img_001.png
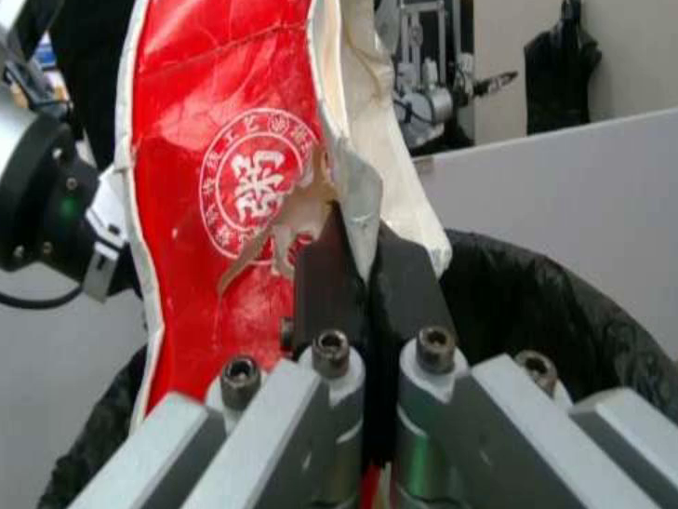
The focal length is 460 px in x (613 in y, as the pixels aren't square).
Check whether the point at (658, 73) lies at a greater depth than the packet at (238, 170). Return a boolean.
True
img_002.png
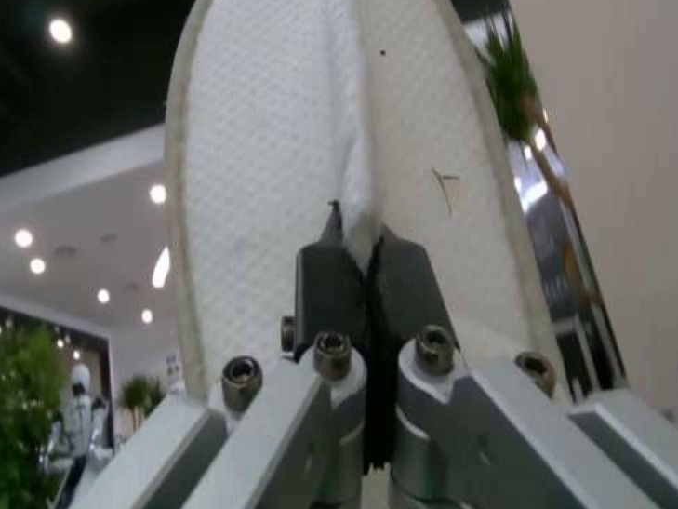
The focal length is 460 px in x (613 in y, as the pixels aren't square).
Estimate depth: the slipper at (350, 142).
5.8 inches
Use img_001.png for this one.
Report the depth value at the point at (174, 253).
6.5 inches
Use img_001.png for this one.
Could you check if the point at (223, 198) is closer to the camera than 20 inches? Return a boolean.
True
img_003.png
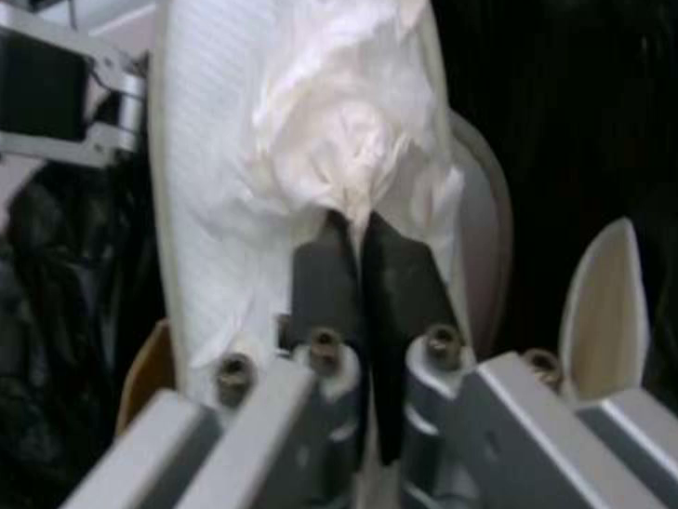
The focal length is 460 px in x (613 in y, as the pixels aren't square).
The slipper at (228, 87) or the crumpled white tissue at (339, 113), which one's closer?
The crumpled white tissue
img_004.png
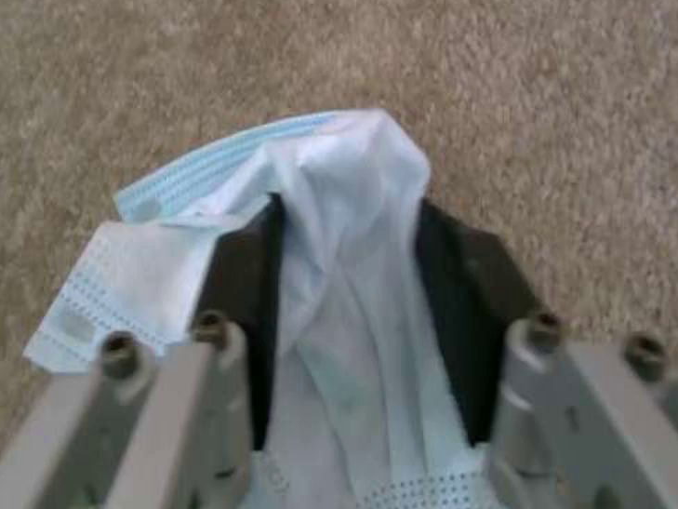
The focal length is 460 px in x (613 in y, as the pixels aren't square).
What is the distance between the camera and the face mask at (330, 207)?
4.9 inches
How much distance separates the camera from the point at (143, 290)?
4.9 inches
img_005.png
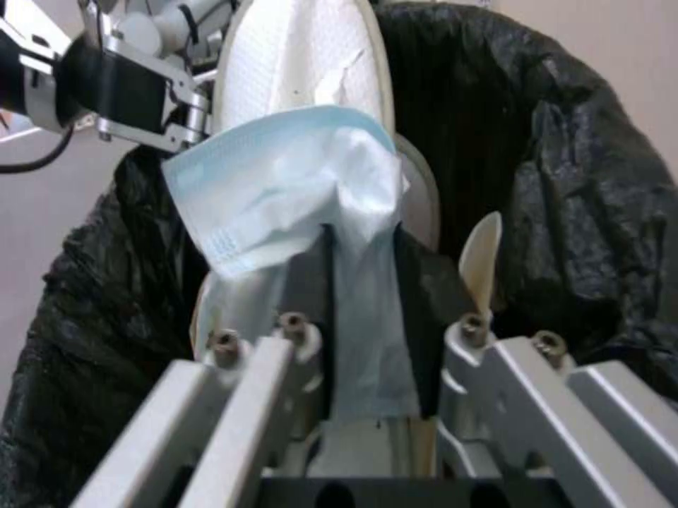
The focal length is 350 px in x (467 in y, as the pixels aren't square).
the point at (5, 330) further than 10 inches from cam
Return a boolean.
True
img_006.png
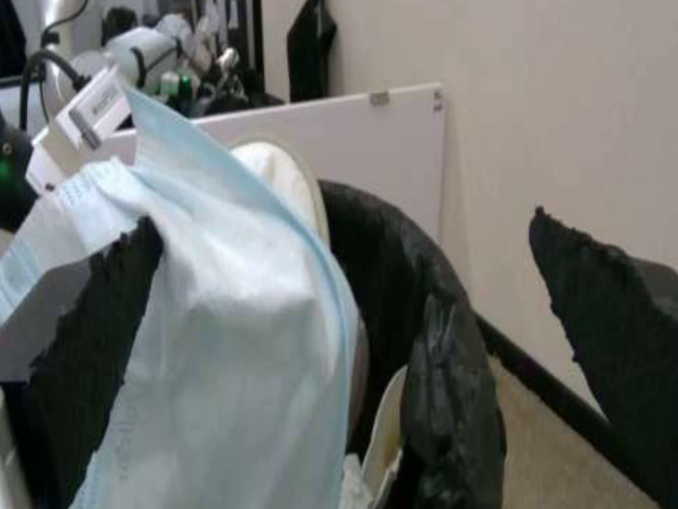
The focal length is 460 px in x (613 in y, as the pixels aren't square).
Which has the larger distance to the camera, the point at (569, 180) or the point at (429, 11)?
The point at (429, 11)
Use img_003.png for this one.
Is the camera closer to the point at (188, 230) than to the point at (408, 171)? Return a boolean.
False
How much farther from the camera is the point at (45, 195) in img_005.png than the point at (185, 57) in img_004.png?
16.6 inches
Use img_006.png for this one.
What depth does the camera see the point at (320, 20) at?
53.8 inches
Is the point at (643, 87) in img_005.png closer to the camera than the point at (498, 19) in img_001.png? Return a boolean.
True
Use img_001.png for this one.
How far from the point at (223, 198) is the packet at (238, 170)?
0.4 inches
